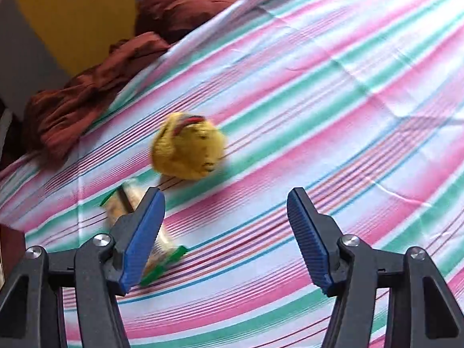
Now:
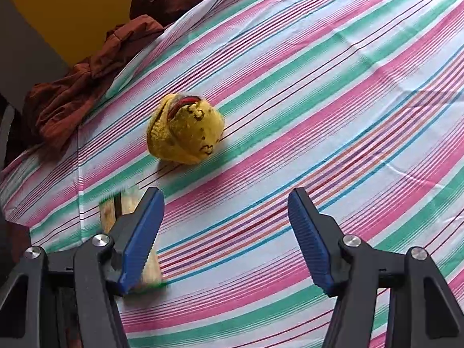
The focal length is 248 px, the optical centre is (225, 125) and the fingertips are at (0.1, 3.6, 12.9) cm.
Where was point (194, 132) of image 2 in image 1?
[197, 150]
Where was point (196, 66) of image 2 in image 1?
[200, 86]
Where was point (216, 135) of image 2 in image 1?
[218, 154]
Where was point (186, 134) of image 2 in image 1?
[189, 151]
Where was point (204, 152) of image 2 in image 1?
[206, 169]
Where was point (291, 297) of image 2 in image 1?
[287, 306]
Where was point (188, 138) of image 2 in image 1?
[191, 155]
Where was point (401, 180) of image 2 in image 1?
[391, 199]
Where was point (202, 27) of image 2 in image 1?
[206, 48]
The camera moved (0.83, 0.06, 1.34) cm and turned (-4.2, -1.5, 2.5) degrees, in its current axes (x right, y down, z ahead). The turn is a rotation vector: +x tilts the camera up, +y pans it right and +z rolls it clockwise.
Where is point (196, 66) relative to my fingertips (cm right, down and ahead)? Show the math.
Match in image 1: (200, 86)
Lens distortion: small
With the camera's turn undone = (200, 86) rotated by (4.2, 1.5, -2.5) degrees = (204, 68)
Parallax in x = 204 - 196 = 8 px, too small to triangulate
Depth ~ 29.0 cm
Right of the camera ~ -3.4 cm
Down from the camera ~ -7.1 cm
Offset = (right, down, depth) - fingertips = (-3.4, -7.1, 29.0) - (0.1, 3.6, 12.9) = (-3.5, -10.7, 16.1) cm
Would the fingertips close on that exact spot? no
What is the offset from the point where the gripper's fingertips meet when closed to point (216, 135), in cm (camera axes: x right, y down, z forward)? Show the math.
Match in image 1: (218, 154)
Lens distortion: small
With the camera's turn undone = (218, 154) rotated by (4.2, 1.5, -2.5) degrees = (225, 136)
Parallax in x = 225 - 216 = 9 px, too small to triangulate
Depth ~ 21.0 cm
Right of the camera = (x - centre x) * depth / focal length = (216 - 225) * 21.0 / 248 = -0.8 cm
Down from the camera = (y - centre y) * depth / focal length = (135 - 125) * 21.0 / 248 = 0.8 cm
Offset = (right, down, depth) - fingertips = (-0.8, 0.8, 21.0) - (0.1, 3.6, 12.9) = (-0.9, -2.8, 8.1) cm
Would the fingertips close on that exact spot? no
